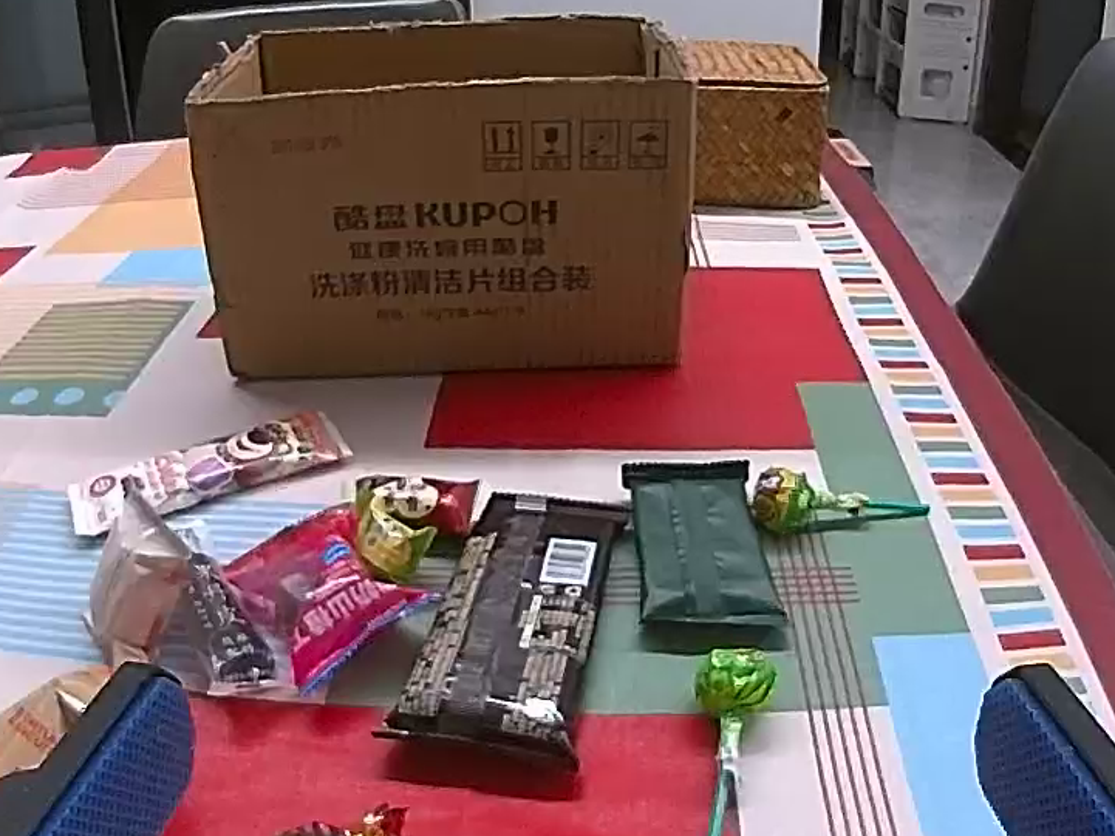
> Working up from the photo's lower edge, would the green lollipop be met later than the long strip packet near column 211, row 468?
no
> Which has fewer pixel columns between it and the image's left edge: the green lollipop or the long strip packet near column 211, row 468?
the long strip packet
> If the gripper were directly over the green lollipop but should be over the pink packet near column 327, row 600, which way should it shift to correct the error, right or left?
left
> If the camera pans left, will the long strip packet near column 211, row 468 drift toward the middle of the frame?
yes
